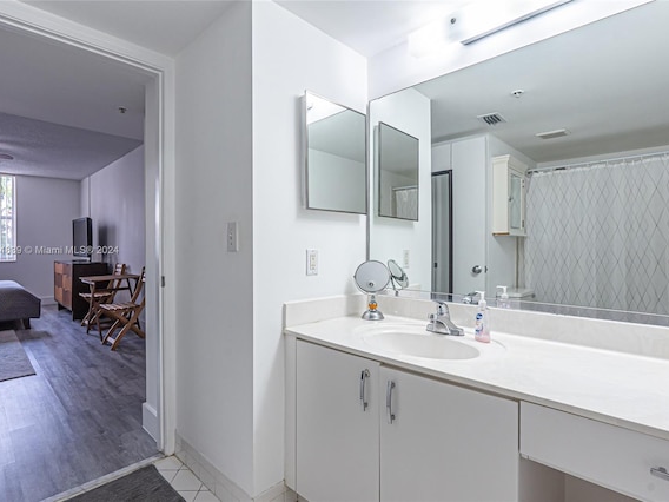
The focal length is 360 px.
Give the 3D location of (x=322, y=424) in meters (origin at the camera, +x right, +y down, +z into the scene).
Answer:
(-0.05, 0.69, 1.45)

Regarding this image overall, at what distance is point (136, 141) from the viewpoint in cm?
444

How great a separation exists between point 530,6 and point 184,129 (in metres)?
1.70

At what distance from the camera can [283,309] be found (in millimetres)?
1638

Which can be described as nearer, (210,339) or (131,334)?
(210,339)

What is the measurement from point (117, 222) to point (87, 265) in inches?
32.0

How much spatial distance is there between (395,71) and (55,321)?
6.12 m

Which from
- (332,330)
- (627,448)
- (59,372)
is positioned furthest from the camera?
(59,372)

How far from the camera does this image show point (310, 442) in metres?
1.50

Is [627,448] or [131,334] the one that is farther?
[131,334]

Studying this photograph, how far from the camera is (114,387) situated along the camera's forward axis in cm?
300

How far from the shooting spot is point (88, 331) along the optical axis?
15.7 ft

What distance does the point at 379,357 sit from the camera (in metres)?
1.24

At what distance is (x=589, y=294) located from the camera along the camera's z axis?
134 cm

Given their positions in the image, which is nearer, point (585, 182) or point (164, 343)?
point (585, 182)

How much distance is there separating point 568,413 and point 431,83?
1510 mm

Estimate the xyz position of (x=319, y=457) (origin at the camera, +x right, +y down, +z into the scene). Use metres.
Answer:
(-0.06, 0.83, 1.46)

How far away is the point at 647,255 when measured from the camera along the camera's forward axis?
121cm

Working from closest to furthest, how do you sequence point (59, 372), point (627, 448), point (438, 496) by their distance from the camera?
point (627, 448)
point (438, 496)
point (59, 372)

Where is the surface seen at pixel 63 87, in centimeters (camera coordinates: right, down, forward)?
(-178, -107, 245)

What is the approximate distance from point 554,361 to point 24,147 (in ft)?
20.5

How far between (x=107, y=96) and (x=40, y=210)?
19.3 feet

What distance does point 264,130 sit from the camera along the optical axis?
156cm
